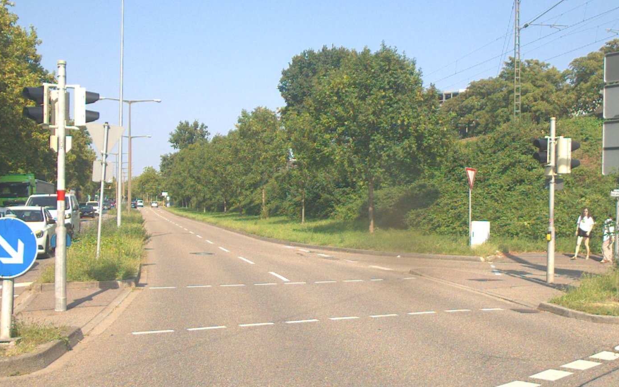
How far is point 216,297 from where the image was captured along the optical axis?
40.9 feet

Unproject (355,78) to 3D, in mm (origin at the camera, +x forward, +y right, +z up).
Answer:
(32470, 2058, 4905)

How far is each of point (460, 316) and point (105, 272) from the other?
686 cm

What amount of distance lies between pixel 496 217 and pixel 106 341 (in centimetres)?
2358

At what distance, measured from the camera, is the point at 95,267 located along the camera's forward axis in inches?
550

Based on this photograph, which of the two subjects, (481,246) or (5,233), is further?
(481,246)

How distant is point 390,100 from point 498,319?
75.1 ft

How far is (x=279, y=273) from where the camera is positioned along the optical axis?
17.2 meters

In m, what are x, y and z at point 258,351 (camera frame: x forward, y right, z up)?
(7.94, -0.56, -1.65)

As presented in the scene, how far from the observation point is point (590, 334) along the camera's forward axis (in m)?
9.28

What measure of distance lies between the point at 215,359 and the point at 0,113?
3876 centimetres

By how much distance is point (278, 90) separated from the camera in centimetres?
6639

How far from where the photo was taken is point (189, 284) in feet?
47.9

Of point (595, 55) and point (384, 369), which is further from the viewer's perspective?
point (595, 55)

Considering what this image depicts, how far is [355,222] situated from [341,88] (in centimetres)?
986

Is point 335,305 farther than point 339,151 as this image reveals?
No

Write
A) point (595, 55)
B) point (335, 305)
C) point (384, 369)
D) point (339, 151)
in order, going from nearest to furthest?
point (384, 369) < point (335, 305) < point (339, 151) < point (595, 55)

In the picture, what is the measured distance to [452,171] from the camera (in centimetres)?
3790

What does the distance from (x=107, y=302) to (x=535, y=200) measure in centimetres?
2224

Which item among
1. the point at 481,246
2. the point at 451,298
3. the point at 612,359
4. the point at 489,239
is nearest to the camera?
the point at 612,359

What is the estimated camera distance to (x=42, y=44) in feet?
189

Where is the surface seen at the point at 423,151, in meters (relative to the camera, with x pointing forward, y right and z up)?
(32.77, 5.15, 1.80)

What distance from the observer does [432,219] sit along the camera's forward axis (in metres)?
33.0
